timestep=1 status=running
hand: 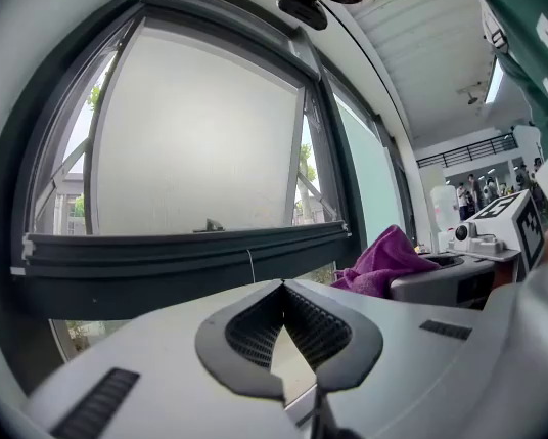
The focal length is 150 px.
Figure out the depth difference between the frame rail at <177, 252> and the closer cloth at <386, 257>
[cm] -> 10.5 cm.
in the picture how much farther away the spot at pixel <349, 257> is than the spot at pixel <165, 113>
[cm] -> 21.1 cm.
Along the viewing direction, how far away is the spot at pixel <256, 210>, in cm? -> 59.3 cm.
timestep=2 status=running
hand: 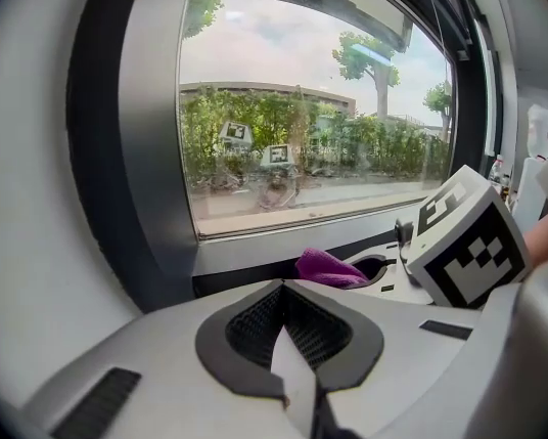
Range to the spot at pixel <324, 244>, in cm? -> 22.6 cm.
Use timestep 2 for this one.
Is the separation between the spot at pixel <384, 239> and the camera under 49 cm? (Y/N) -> Y.
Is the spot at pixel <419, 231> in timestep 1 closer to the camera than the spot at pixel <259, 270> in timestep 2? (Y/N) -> N.
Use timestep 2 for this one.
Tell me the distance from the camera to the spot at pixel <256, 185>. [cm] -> 25.0 cm.
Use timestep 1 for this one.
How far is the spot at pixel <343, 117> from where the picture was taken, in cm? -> 91.4 cm.
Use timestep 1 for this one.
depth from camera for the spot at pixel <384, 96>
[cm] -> 134.0 cm.
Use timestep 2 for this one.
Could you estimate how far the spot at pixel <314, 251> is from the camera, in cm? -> 16.8 cm.
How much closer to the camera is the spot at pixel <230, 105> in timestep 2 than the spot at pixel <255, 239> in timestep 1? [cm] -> 12.5 cm.
